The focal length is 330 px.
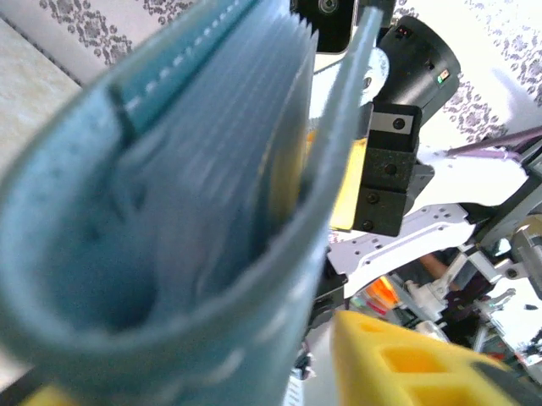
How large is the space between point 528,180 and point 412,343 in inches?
16.91

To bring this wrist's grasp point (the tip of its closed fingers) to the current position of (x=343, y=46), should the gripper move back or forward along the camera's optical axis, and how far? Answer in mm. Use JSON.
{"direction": "forward", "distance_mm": 64}

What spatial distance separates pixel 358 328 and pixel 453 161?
32.0cm

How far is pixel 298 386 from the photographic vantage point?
46.9cm

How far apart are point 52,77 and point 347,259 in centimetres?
55.7

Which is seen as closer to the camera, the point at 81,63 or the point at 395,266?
the point at 395,266

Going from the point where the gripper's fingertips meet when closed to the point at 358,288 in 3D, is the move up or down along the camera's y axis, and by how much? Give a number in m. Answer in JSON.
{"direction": "down", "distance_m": 0.075}

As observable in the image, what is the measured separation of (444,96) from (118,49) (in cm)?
62.0

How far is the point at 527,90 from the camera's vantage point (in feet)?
1.867

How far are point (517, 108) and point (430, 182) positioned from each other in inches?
16.22

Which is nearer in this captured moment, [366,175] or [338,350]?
[338,350]

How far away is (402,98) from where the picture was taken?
0.735 feet

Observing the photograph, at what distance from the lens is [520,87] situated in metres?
0.568

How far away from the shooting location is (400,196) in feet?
0.545

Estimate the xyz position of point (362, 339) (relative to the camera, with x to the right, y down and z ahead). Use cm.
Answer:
(2.1, 3.0, 7.3)

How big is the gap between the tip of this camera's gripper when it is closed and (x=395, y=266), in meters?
0.392

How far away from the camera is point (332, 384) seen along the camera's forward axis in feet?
0.265

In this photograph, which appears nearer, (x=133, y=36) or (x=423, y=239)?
(x=423, y=239)

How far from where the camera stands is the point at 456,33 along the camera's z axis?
53.8 cm

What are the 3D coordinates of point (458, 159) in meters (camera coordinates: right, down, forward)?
(0.202, -0.048, 0.345)

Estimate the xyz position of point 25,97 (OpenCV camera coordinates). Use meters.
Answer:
(-0.340, -0.154, 0.467)

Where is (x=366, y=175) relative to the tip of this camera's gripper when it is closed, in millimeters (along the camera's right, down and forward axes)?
(51, -50, 78)

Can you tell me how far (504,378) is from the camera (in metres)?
0.059

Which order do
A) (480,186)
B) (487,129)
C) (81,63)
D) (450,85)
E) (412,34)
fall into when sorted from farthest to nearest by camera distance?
(81,63) > (487,129) > (480,186) > (450,85) > (412,34)

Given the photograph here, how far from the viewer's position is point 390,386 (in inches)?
2.24

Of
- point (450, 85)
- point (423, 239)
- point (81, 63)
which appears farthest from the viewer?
point (81, 63)

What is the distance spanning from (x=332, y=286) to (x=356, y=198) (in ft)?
1.036
